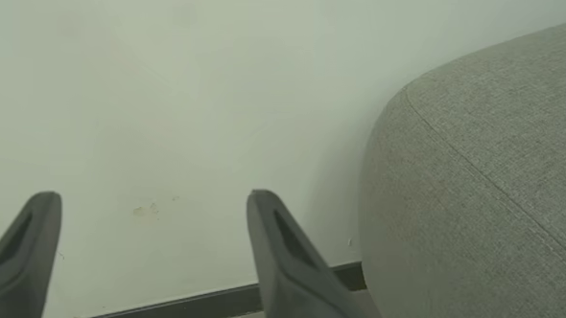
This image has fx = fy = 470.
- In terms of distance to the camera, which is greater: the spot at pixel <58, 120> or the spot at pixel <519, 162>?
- The spot at pixel <58, 120>.
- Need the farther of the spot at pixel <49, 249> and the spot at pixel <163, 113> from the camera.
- The spot at pixel <163, 113>.
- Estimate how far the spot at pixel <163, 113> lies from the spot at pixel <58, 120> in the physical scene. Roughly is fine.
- 11 cm.
